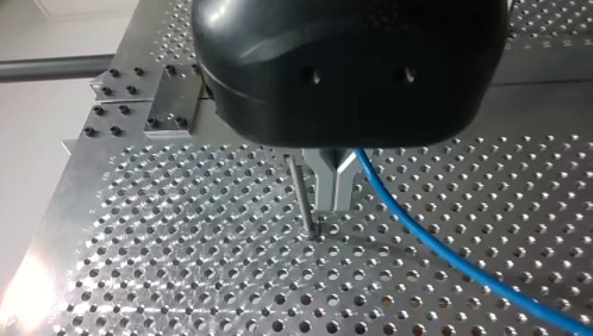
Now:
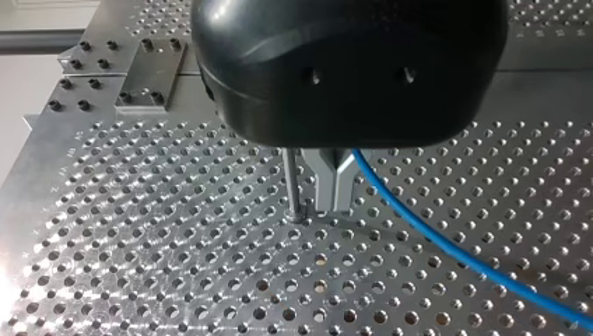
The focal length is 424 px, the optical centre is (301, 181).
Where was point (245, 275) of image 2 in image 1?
[264, 289]
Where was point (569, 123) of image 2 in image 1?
[574, 137]
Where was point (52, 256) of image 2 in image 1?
[93, 274]
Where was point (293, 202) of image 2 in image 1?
[306, 219]
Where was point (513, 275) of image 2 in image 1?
[516, 288]
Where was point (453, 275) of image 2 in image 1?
[458, 288]
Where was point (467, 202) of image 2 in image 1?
[472, 217]
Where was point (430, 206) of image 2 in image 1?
[436, 222]
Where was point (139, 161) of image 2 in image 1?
[167, 183]
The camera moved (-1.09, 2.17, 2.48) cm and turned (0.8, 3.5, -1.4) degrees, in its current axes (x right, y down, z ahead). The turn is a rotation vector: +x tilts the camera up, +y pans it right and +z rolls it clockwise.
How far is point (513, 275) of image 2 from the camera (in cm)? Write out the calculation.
Same point in image 1: (516, 288)
Lens distortion: small
Without the rotation = (516, 288) rotated by (-0.8, -3.5, 1.4) degrees = (482, 296)
Parallax in x = 482 - 513 = -31 px
Pixels from centre = 482 - 301 = 181 px
Depth = (focal length * move right - pixels from centre * move ahead) / parallax = (424 * (-1.09) - 181 * 2.48) / (-31) = (-462.16 - 448.88) / (-31) = -911.04 / (-31) = 29.4 cm
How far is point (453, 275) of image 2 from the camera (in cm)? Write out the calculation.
Same point in image 1: (458, 288)
Lens distortion: small
Without the rotation = (458, 288) rotated by (-0.8, -3.5, 1.4) degrees = (427, 296)
Parallax in x = 427 - 453 = -26 px
Pixels from centre = 427 - 301 = 126 px
Depth = (focal length * move right - pixels from centre * move ahead) / parallax = (424 * (-1.09) - 126 * 2.48) / (-26) = (-462.16 - 312.48) / (-26) = -774.64 / (-26) = 29.8 cm
